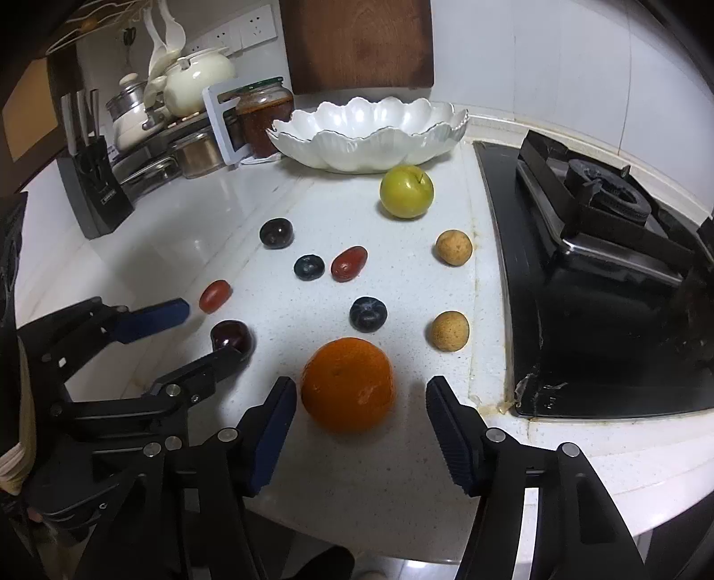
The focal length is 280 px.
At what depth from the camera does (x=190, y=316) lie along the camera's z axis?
7.62 inches

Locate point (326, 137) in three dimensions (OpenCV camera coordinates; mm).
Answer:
(-34, -172, 241)

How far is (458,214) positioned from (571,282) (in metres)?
0.123

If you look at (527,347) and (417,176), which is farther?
(417,176)

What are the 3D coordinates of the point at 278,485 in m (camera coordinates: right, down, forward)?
(-0.041, 0.090, 0.113)

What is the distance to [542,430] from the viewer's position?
0.113 m

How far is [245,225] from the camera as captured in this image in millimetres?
271

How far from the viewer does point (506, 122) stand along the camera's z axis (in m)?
0.369

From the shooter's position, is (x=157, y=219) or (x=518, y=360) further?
(x=157, y=219)

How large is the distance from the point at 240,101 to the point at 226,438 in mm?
496

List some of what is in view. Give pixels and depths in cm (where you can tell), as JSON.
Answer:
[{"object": "wooden board", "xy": [361, 45]}, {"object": "black stove", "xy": [603, 267]}, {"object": "knife block", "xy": [95, 191]}, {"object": "orange", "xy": [348, 383], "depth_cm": 11.1}, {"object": "green apple", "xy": [405, 191], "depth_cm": 21.1}, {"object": "counter", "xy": [365, 482], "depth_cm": 11.3}]

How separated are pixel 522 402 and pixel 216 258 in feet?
0.888

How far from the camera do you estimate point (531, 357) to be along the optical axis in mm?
134

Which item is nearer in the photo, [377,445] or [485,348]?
[377,445]

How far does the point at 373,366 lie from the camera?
117 millimetres

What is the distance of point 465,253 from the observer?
0.598 ft

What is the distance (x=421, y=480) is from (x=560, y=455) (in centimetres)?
7.1

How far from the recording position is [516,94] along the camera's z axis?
32.5 cm
